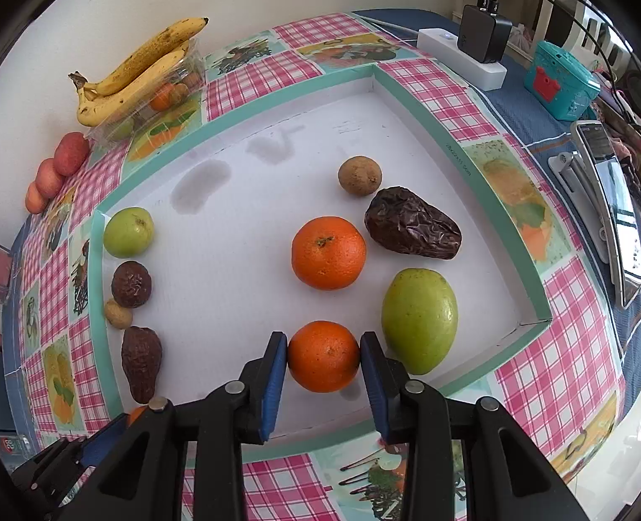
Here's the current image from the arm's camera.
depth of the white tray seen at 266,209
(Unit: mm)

about 170 mm

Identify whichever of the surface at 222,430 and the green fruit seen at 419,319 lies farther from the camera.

the green fruit seen at 419,319

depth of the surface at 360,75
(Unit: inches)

about 6.9 in

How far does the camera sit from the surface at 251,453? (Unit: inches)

about 4.3 in

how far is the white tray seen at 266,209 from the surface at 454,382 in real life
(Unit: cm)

about 15.6 cm

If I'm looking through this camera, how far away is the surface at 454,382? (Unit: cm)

about 10.8 cm

